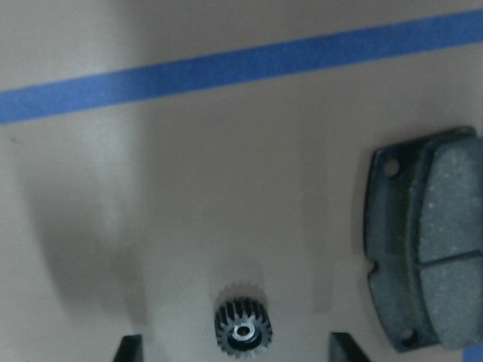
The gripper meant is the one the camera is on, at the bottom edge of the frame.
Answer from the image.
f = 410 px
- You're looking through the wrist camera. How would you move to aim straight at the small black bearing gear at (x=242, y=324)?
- Right: 0.3 centimetres; up: 1.2 centimetres
